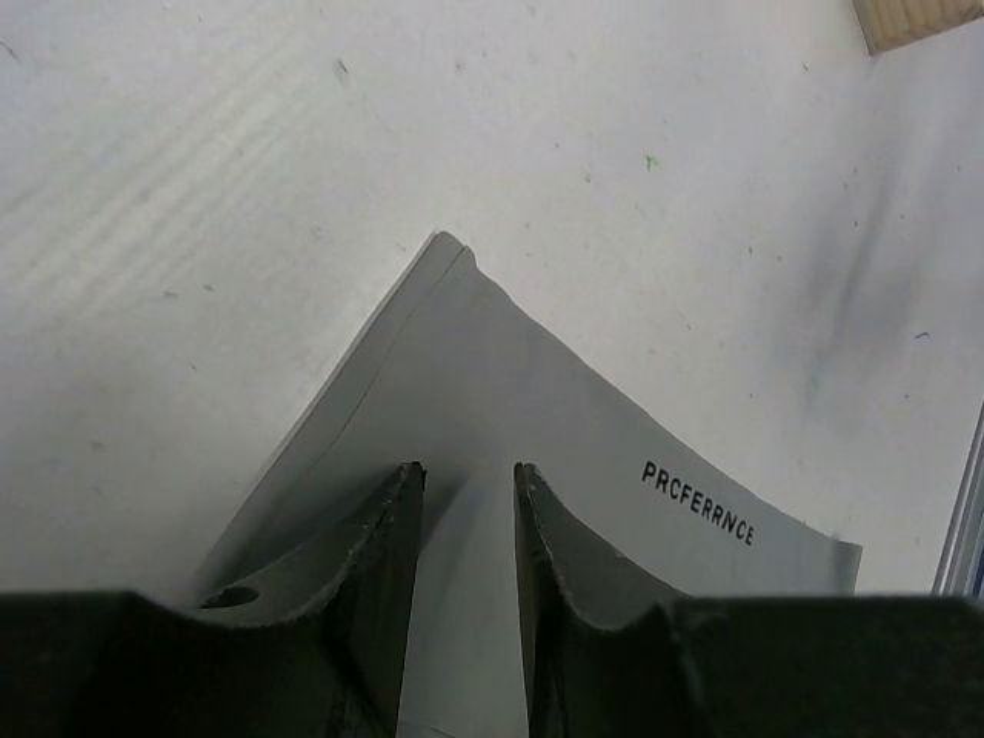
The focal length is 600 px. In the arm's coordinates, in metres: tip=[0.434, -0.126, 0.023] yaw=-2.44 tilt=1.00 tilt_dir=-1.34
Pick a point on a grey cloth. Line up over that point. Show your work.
Grey cloth: pixel (523, 369)
Going straight down, the gripper lands at: (443, 466)
Error right in the picture ≈ 0.027 m
Error up in the picture ≈ 0.026 m
Picture right, in the arm's axes = (cos(yaw), sin(yaw)) = (cos(-2.44), sin(-2.44)) = (-0.764, -0.645)
Picture up, in the arm's axes = (-sin(yaw), cos(yaw)) = (0.645, -0.764)
Move = error right × picture right + error up × picture up = 0.027 × (-0.764, -0.645) + 0.026 × (0.645, -0.764) = (-0.004, -0.037) m
New position = tip + move = (0.434, -0.126) + (-0.004, -0.037) = (0.430, -0.163) m
Length of the move = √((-0.004)² + (-0.037)²) = 0.037 m
Lined up to begin with (within 0.02 m)? 0.037 ≥ 0.02, so no
